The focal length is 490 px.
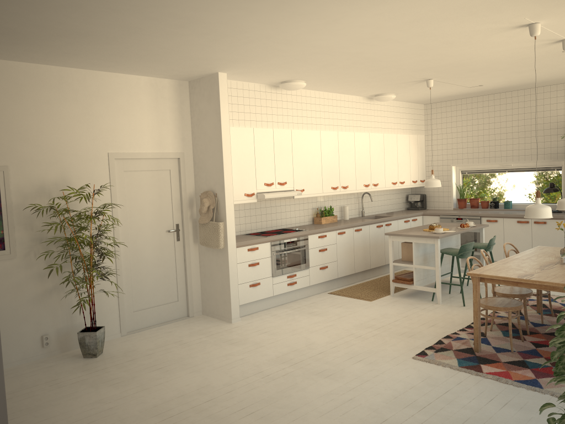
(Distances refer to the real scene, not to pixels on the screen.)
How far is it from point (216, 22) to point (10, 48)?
1.89 meters

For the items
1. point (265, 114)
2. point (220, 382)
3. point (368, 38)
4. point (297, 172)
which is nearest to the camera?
point (220, 382)

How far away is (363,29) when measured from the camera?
4.15 m

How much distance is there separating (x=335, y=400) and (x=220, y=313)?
2506 millimetres

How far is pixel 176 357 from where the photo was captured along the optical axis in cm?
472

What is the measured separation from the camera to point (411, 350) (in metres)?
4.60

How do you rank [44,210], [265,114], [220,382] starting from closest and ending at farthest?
1. [220,382]
2. [44,210]
3. [265,114]

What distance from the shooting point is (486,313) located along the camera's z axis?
479 cm

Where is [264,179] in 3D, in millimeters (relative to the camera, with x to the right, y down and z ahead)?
(-242, -376, 6414)

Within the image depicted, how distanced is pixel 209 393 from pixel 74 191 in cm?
226

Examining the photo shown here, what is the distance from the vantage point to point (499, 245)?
781 cm

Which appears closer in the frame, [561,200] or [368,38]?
[368,38]

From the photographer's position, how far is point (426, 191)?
30.4 ft

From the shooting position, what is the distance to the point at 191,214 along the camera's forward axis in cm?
604

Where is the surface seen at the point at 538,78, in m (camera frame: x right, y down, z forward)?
(3.61, -1.84, 6.91)

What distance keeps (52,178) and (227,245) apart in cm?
198

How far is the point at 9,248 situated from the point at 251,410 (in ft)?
9.21

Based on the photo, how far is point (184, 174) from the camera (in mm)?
5948

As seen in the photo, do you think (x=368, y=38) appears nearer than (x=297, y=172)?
Yes

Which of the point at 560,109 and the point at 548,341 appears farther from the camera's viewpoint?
the point at 560,109

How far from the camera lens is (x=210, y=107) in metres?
5.70

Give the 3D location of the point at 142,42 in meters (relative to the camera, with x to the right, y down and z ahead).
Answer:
(-1.20, -1.43, 4.21)

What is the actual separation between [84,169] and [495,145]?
6524 millimetres
